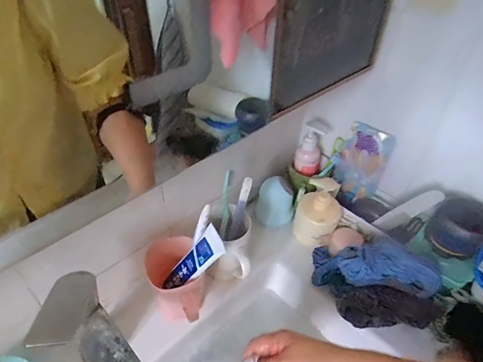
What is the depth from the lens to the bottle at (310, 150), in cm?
67.5
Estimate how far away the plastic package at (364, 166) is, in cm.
64.0
